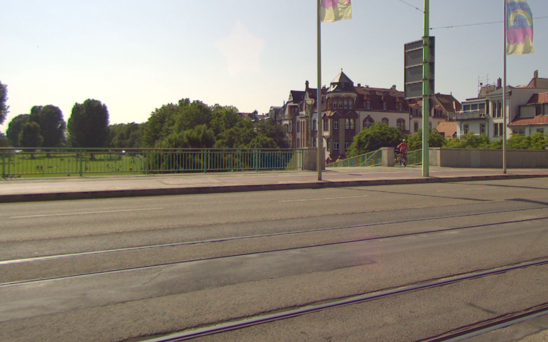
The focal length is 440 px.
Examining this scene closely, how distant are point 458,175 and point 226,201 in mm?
12709

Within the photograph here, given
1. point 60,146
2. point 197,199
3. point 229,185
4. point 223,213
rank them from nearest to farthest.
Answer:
1. point 223,213
2. point 197,199
3. point 229,185
4. point 60,146

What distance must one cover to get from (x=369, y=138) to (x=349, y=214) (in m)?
57.8

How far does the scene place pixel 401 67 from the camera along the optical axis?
20.7 meters

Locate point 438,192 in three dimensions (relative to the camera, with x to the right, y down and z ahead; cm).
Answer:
(493, 63, 1287)

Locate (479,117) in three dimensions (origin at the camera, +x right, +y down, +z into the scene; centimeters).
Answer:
(2980, -734, 6123)

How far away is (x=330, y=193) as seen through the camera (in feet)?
42.2

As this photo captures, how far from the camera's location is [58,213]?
932cm

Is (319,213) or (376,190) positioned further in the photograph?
(376,190)

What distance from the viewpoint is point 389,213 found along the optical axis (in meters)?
8.47

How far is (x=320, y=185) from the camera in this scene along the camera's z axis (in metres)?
15.9

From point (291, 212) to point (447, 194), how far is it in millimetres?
6110

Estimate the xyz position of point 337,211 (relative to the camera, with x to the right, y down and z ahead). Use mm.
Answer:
(1273, 775, 8733)

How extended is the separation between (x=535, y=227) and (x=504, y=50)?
17.7m

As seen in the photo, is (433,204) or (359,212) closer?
(359,212)

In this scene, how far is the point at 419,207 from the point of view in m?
9.28

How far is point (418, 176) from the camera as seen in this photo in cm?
1857

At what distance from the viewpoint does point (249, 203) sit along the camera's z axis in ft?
36.0

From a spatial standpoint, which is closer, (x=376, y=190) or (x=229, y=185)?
(x=376, y=190)

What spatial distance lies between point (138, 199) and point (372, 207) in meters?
6.22

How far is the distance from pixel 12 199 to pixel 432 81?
52.8ft

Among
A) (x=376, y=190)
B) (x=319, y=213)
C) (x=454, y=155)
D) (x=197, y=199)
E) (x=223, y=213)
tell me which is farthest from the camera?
(x=454, y=155)

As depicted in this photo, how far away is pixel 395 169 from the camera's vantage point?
68.9 feet
